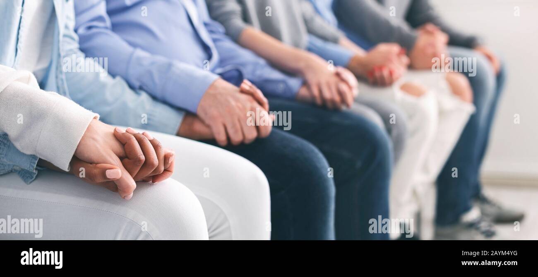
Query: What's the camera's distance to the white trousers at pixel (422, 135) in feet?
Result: 7.1 ft.
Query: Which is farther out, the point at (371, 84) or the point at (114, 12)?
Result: The point at (371, 84).
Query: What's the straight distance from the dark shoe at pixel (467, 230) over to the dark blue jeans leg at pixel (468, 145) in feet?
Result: 0.9 ft.
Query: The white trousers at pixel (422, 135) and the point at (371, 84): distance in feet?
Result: 0.7 ft.
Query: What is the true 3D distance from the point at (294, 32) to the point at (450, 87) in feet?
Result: 2.0 ft.
